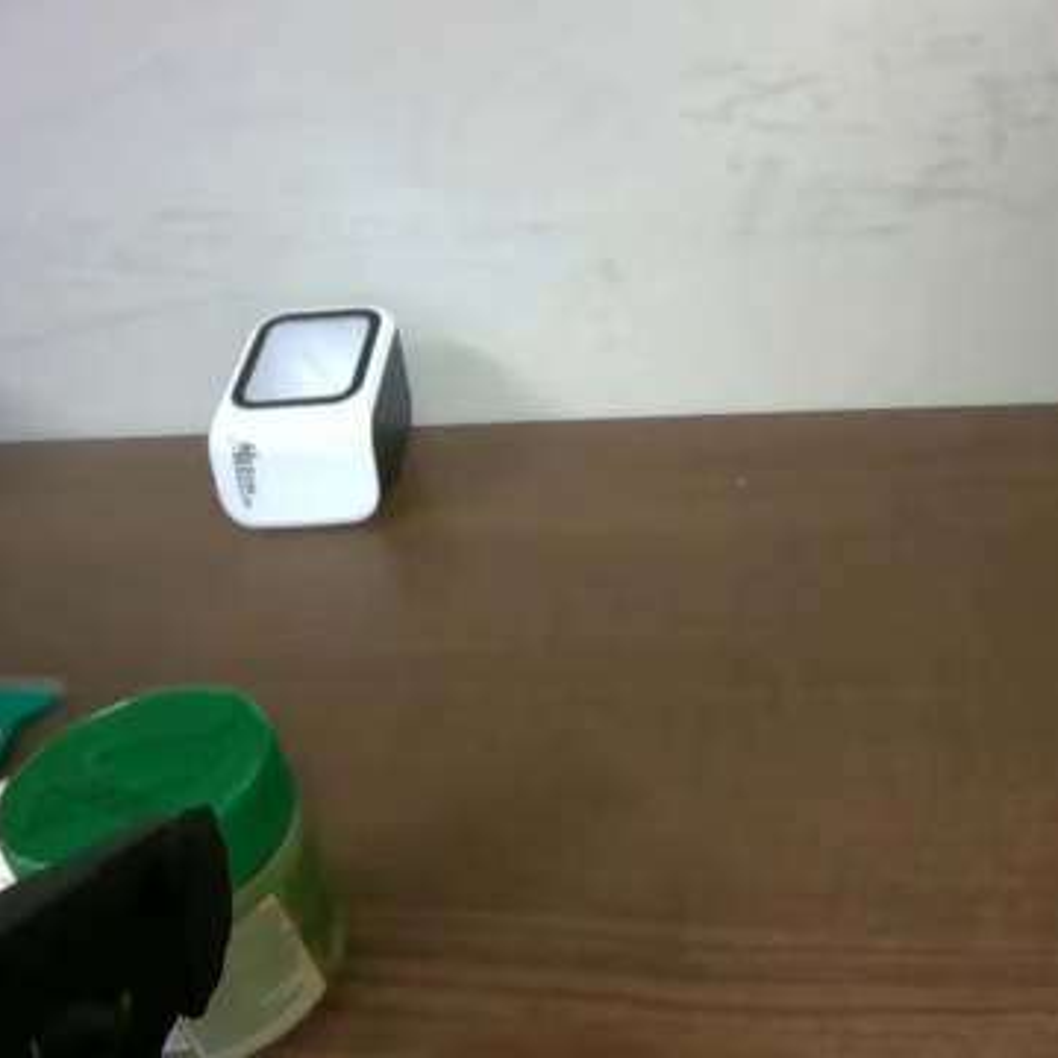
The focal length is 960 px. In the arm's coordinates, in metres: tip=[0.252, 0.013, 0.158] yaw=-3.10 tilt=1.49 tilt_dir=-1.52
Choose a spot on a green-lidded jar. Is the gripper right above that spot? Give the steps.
Green-lidded jar: pixel (180, 750)
Going straight down, the gripper lands: below the image
Error right in the image ≈ -0.133 m
Error up in the image ≈ 0.119 m
Image right, in the arm's axes = (cos(yaw), sin(yaw)) = (cos(-3.10), sin(-3.10)) = (-0.999, -0.042)
Image up, in the arm's axes = (-sin(yaw), cos(yaw)) = (0.042, -0.999)
Move = error right * image right + error up * image up = -0.133 * (-0.999, -0.042) + 0.119 * (0.042, -0.999) = (0.138, -0.113) m
New position = tip + move = (0.252, 0.013) + (0.138, -0.113) = (0.390, -0.100) m
Length of the move = sqrt(0.138^2 + (-0.113)^2) = 0.178 m
Lined up (within 0.02 m)? 0.178 >= 0.02, so no
